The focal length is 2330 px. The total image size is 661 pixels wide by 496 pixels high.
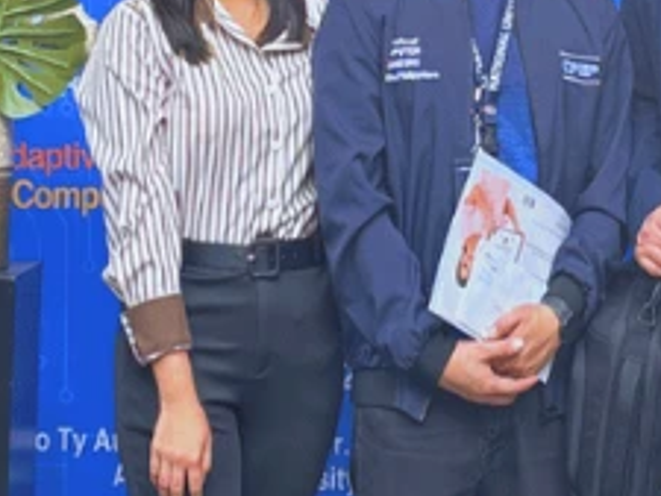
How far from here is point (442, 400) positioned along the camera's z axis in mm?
3570

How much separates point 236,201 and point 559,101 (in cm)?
52

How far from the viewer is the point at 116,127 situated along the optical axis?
3.60m

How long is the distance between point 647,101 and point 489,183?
346 mm

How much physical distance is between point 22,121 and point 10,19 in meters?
0.44

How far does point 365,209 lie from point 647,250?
17.0 inches

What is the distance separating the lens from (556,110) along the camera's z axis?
3.56 metres

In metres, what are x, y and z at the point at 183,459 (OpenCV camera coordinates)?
(-0.22, 0.32, 3.55)

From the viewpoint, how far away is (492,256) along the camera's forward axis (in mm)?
3519

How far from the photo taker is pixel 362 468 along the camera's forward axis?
367cm

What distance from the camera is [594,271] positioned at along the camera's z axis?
3.50 m

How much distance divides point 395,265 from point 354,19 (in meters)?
0.40

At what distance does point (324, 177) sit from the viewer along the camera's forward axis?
11.6ft

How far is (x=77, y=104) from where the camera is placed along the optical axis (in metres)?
4.00

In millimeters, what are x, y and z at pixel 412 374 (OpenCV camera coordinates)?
(126, 192, 3550)

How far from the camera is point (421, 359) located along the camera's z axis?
138 inches

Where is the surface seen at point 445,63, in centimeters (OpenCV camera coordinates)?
(18, -28, 358)
